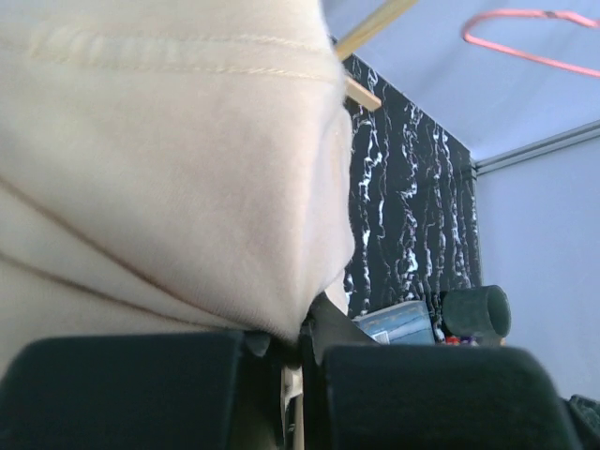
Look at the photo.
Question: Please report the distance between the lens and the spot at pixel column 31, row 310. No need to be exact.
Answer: Estimated at 4in.

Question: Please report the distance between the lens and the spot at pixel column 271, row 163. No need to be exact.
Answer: Estimated at 4in.

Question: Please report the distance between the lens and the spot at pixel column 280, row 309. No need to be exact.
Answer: Estimated at 4in.

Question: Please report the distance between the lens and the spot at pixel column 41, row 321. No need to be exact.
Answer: Estimated at 4in.

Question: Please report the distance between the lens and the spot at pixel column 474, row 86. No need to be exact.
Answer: Estimated at 28in.

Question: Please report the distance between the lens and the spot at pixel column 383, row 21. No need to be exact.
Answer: Estimated at 19in.

